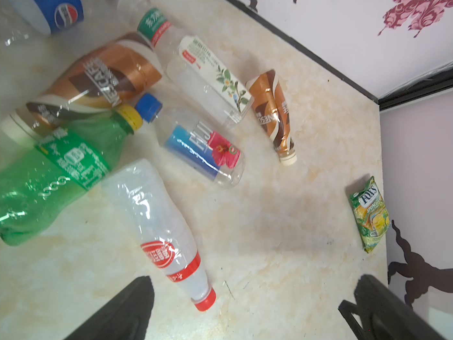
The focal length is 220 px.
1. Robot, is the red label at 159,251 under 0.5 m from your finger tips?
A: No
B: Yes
B
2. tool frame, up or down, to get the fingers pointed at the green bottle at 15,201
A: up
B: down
B
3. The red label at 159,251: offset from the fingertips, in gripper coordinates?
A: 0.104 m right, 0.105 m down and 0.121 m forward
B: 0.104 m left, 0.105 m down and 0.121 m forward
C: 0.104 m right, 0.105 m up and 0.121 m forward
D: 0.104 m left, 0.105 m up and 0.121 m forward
B
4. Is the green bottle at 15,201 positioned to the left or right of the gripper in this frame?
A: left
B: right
A
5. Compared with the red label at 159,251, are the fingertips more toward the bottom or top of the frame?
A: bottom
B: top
A
